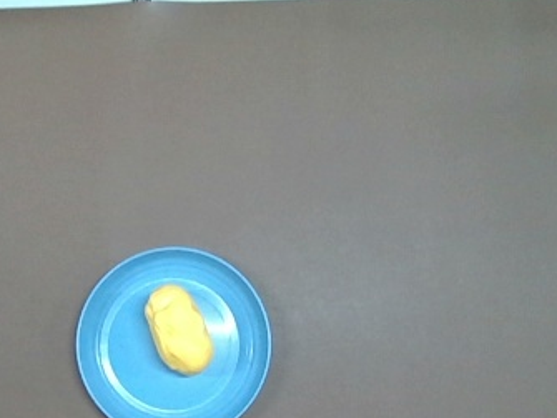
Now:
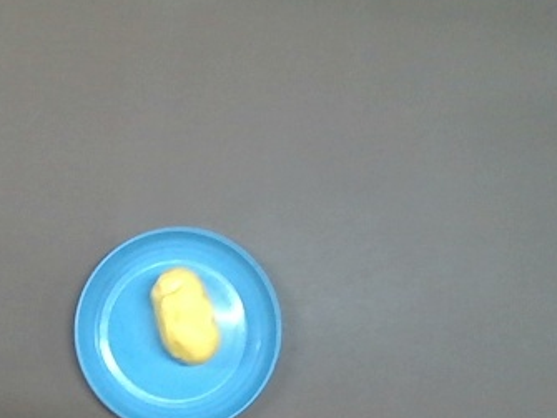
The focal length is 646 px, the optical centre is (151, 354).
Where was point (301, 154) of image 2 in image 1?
[275, 167]
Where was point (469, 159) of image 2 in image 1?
[436, 156]
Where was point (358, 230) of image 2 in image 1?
[336, 233]
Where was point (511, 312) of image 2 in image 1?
[491, 297]
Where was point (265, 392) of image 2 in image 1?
[262, 395]
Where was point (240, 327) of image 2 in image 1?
[232, 335]
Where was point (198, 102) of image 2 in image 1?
[174, 129]
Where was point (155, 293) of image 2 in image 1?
[148, 311]
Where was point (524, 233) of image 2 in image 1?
[496, 221]
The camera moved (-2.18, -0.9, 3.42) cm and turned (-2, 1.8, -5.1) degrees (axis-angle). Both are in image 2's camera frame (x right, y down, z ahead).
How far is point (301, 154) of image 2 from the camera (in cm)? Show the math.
Match in image 1: (275, 167)
Lens distortion: small
Corrected for the turn = (275, 167) rotated by (2, -1.8, 5.1) degrees = (272, 154)
Disparity in x = 272 - 301 = -29 px
Pixels from centre = 272 - 151 = 121 px
Depth = (focal length * move right - pixels from centre * move ahead) / disparity = (646 * (-2.18) - 121 * 3.42) / (-29) = (-1408.28 - 413.82) / (-29) = -1822.1 / (-29) = 62.8 cm
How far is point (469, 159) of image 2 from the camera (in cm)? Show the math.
Match in image 1: (436, 156)
Lens distortion: small
Corrected for the turn = (436, 156) rotated by (2, -1.8, 5.1) degrees = (432, 159)
Disparity in x = 432 - 469 = -37 px
Pixels from centre = 432 - 151 = 281 px
Depth = (focal length * move right - pixels from centre * move ahead) / disparity = (646 * (-2.18) - 281 * 3.42) / (-37) = (-1408.28 - 961.02) / (-37) = -2369.3 / (-37) = 64.0 cm
